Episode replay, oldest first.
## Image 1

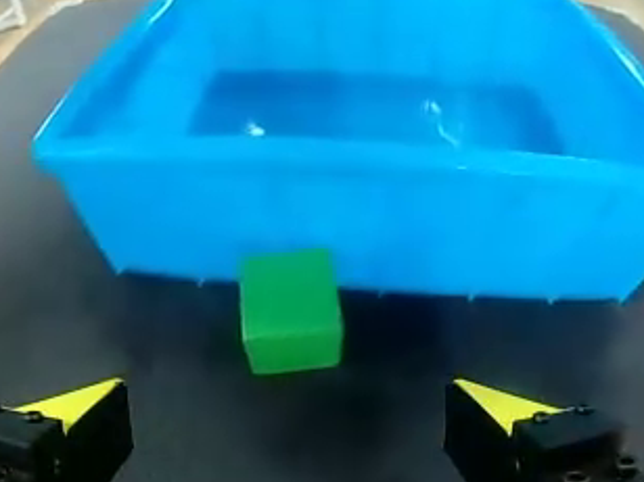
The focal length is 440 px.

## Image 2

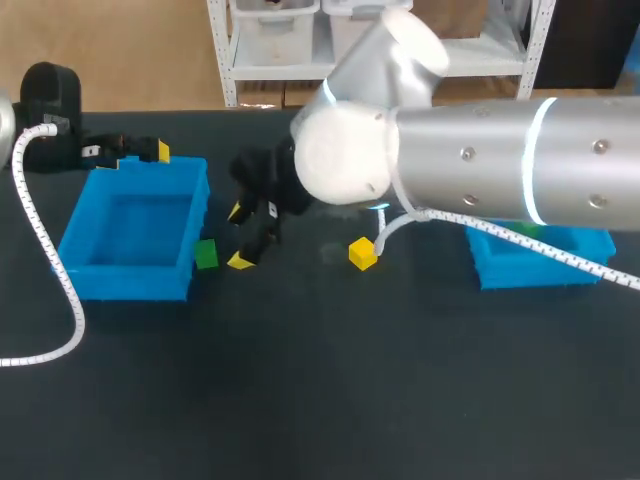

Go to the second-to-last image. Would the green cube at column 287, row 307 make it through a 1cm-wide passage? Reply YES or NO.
NO.
